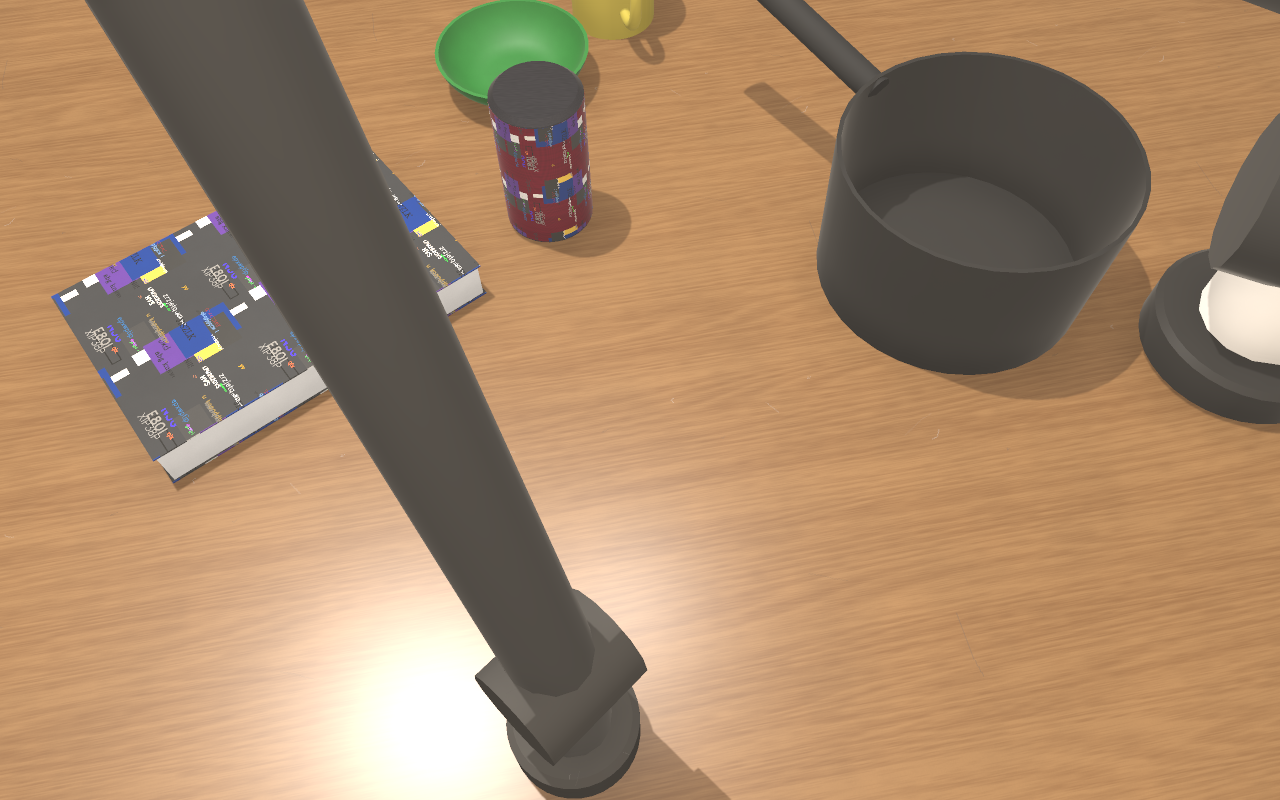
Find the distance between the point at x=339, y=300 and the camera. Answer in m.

about 0.262 meters

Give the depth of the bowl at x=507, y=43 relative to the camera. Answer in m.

about 0.868 meters

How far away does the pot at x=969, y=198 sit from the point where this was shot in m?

about 0.768 meters

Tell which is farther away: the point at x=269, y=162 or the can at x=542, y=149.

the can at x=542, y=149

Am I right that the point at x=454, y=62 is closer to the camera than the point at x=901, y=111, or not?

no

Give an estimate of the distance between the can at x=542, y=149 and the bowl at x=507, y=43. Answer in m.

about 0.251 meters

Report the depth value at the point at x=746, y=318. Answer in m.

about 0.714 meters

